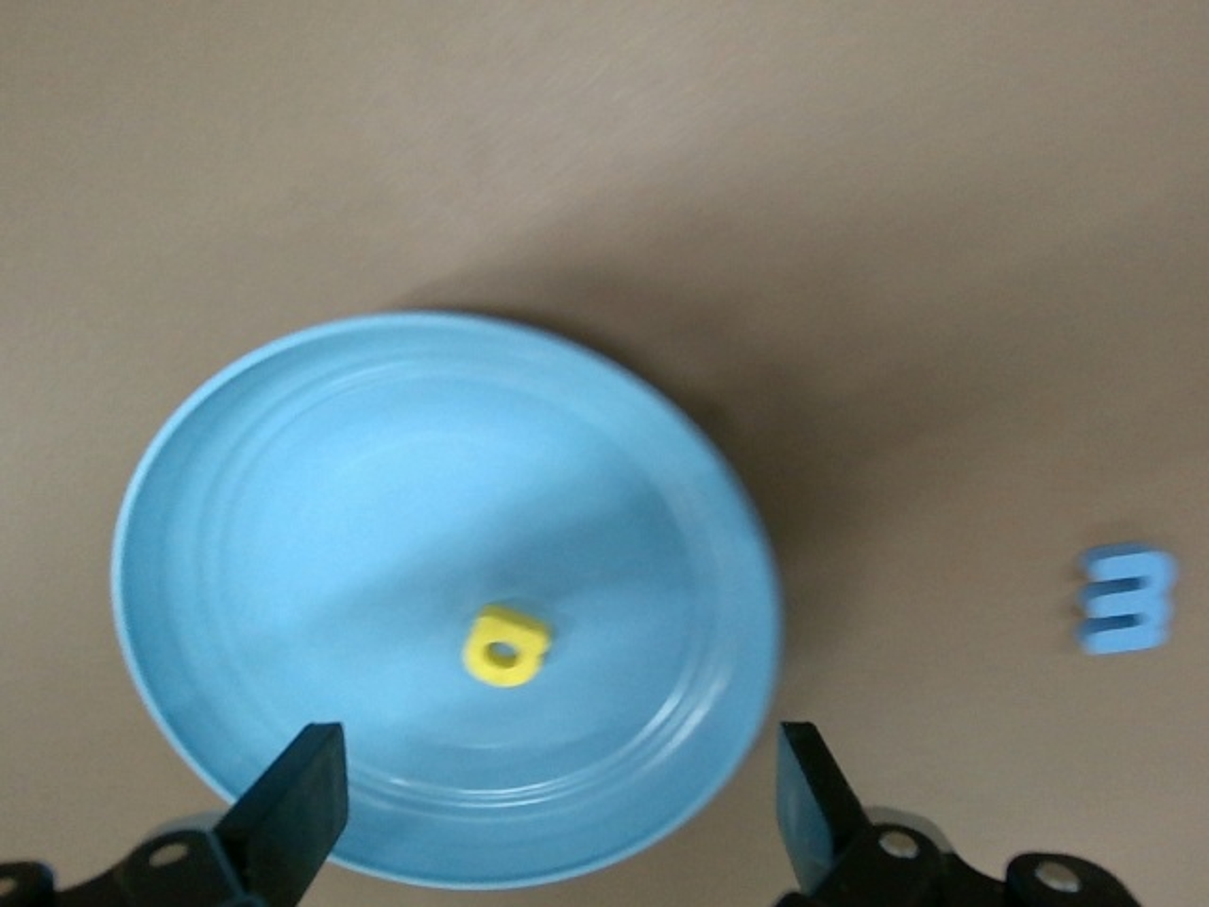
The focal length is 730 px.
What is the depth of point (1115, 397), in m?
0.218
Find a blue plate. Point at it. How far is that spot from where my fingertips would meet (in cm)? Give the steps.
Where the fingertips would meet: at (564, 738), depth ≈ 16.4 cm
Blue plate: at (376, 492), depth ≈ 22.5 cm
Ahead = object depth - fingertip depth = 22.5 - 16.4 = 6.1 cm
Right of the fingertips ≈ -6.1 cm
Down from the fingertips ≈ -5.3 cm
Straight-line distance = √(ahead² + right² + down²) = √(6.1² + (-6.1)² + (-5.3)²) = 10.1 cm
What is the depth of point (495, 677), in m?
0.238
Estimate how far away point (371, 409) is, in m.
0.214
